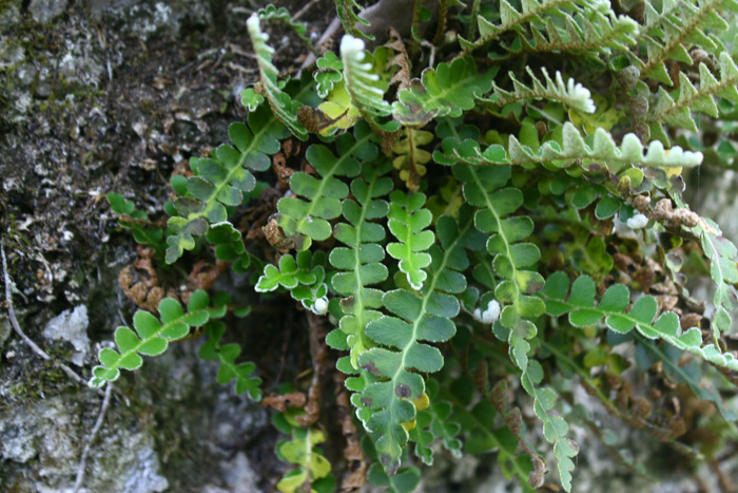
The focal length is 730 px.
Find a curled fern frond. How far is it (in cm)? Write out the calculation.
Pixel: (222, 179)
Edges: (166, 259), (272, 116)
Span in pixels = sqrt((272 - 166)^2 + (259 - 116)^2) = 178 px
Real span ≈ 6.4 cm
Distance = focal length * real span / span in pixels = 730 * 6.4 / 178 = 26.2 cm
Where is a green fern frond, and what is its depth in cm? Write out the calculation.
Pixel: (410, 345)
Edges: (381, 461), (467, 214)
Span in pixels = sqrt((467 - 381)^2 + (461 - 214)^2) = 262 px
Real span ≈ 8.7 cm
Distance = focal length * real span / span in pixels = 730 * 8.7 / 262 = 24.2 cm
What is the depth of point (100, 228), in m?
0.28
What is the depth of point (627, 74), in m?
0.26
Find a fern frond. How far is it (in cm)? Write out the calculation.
Pixel: (570, 152)
Edges: (435, 152), (701, 154)
Span in pixels = sqrt((701 - 435)^2 + (154 - 152)^2) = 266 px
Real span ≈ 8.5 cm
Distance = focal length * real span / span in pixels = 730 * 8.5 / 266 = 23.3 cm
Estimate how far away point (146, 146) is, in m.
0.29
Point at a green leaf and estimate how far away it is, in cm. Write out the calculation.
Pixel: (152, 335)
Edges: (89, 382), (209, 298)
Span in pixels = sqrt((209 - 89)^2 + (382 - 298)^2) = 146 px
Real span ≈ 5.3 cm
Distance = focal length * real span / span in pixels = 730 * 5.3 / 146 = 26.5 cm
